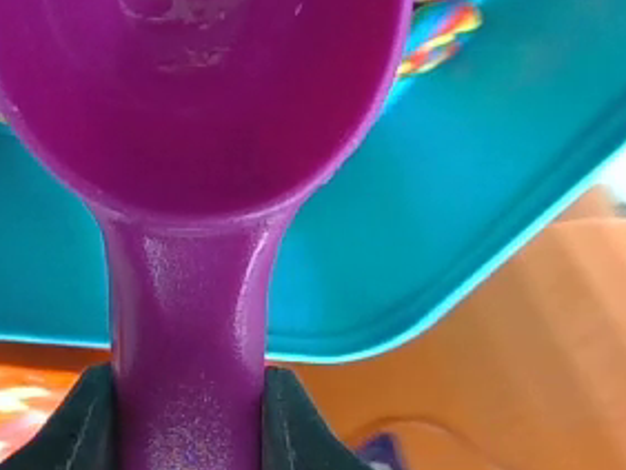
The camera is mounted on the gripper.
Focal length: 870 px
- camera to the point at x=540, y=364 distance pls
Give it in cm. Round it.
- About 23 centimetres.
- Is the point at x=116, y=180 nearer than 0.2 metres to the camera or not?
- Yep.
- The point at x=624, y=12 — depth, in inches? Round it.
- About 6 inches.
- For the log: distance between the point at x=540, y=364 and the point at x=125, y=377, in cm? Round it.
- About 14 centimetres.
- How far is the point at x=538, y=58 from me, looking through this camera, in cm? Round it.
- About 17 centimetres.
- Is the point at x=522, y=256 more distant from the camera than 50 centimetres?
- Nope.
